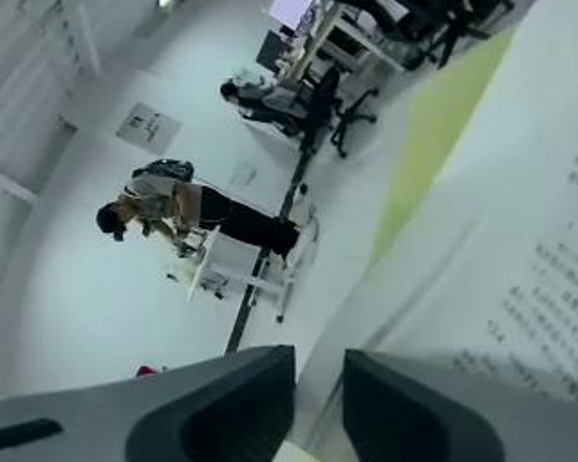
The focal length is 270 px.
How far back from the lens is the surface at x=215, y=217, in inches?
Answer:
approximately 91.5 inches
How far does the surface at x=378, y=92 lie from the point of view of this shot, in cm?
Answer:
approximately 220.6 centimeters
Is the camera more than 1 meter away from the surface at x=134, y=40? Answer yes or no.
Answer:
yes
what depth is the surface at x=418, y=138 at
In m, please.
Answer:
approximately 0.226 meters
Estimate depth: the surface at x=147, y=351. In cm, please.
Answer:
approximately 276.6 centimeters
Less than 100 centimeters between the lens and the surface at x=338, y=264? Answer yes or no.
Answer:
no
